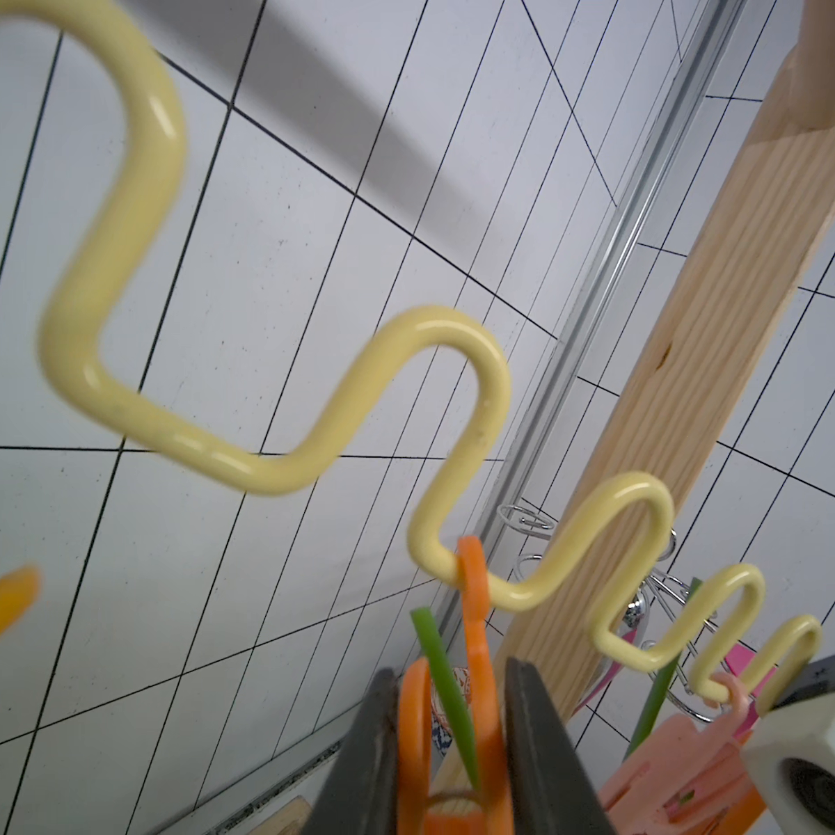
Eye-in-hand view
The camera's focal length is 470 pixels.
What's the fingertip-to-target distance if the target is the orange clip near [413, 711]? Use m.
0.015 metres
